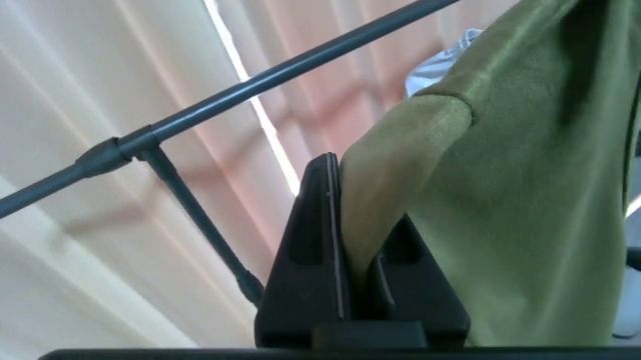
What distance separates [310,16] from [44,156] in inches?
16.38

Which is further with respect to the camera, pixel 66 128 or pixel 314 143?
pixel 314 143

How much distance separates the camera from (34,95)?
392 millimetres

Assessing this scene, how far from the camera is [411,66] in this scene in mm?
594

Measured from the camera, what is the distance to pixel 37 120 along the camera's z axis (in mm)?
405

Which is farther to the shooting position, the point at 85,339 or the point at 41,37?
the point at 85,339

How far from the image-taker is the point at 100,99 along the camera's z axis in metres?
0.452

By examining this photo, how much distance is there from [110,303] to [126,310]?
0.124 ft

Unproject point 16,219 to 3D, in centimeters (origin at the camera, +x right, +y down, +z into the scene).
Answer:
(-43.3, 5.7, 46.7)

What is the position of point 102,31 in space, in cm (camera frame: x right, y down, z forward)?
(-27.8, -19.3, 42.0)

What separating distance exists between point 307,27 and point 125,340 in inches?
26.68

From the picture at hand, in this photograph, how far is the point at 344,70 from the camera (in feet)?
1.798

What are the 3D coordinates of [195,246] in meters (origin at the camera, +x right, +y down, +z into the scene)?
(-0.231, 0.127, 0.620)

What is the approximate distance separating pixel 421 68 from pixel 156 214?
1.673ft

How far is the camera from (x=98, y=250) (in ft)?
1.784

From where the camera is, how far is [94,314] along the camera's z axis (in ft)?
1.914

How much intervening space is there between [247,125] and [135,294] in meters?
0.398

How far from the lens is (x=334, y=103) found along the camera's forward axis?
1.890 feet

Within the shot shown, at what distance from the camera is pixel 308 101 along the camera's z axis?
0.566 m

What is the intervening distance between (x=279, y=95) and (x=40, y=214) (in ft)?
1.328

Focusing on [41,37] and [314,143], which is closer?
[41,37]
